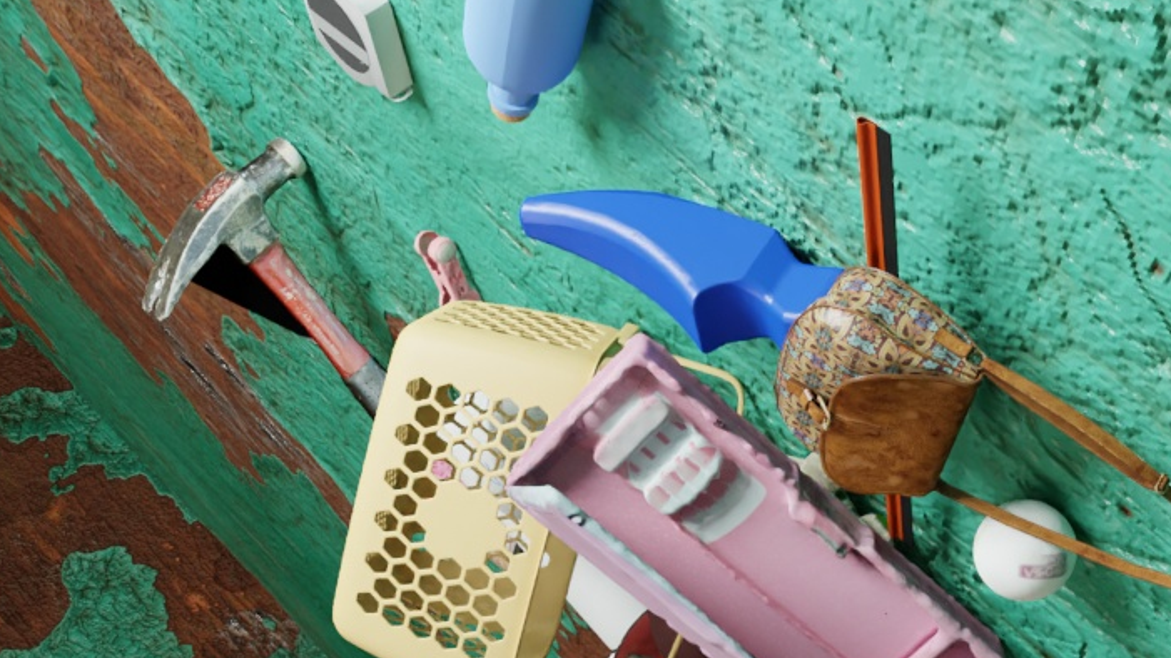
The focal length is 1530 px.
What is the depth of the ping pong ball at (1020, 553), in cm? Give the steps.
Endpoints: (1022, 499), (1022, 602)
Actual size ≈ 4.0 cm
Apparent size = 602 − 499 = 103 px
Depth = focal length × actual size ÷ apparent size = 1530 × 4.0 ÷ 103 = 59.4 cm
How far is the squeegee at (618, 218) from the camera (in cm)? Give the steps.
Endpoints: (523, 204), (912, 531)
Actual size ≈ 20.7 cm
Apparent size = √((912 − 523)² + (531 − 204)²) = 508 px
Depth = focal length × actual size ÷ apparent size = 1530 × 20.7 ÷ 508 = 62.3 cm
